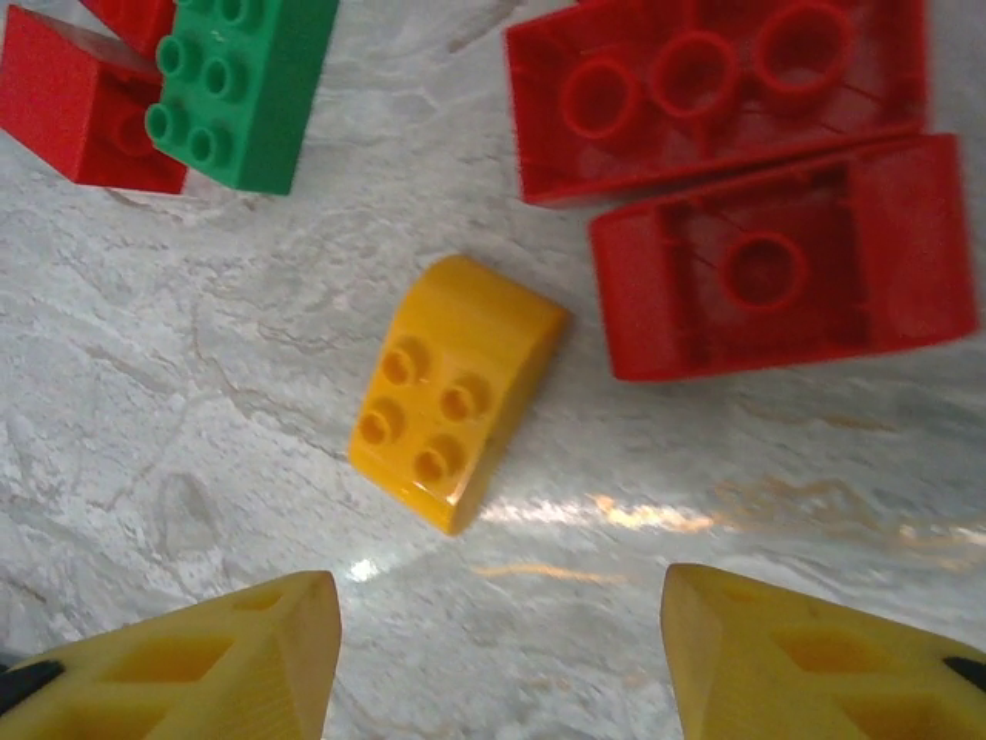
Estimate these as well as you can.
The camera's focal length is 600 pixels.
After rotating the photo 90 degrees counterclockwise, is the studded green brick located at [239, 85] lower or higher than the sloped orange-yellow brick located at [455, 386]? lower
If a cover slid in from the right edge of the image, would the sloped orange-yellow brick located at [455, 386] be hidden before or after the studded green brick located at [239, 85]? before
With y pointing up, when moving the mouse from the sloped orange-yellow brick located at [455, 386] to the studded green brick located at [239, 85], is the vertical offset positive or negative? positive
